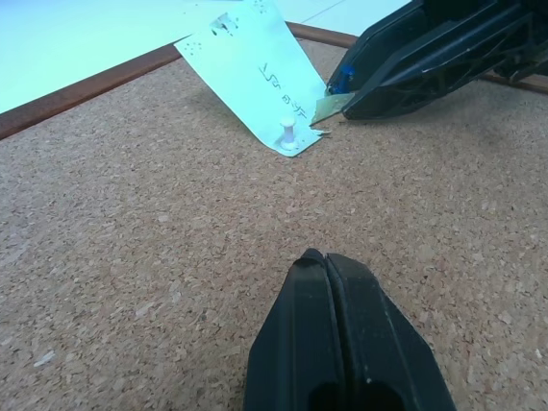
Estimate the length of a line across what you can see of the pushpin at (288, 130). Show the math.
Real size ≈ 1.5 cm
Endpoints: (288, 116), (288, 150)
Apparent size = 150 - 116 = 34 px
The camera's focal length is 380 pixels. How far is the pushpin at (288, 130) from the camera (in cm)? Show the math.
Distance = focal length * real size / apparent size = 380 * 1.5 / 34 = 16.8 cm
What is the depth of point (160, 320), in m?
0.101
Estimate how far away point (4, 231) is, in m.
0.123
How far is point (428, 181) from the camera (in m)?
0.143
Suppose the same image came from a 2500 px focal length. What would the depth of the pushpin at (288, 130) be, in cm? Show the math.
Distance = focal length * real size / apparent size = 2500 * 1.5 / 34 = 110.3 cm
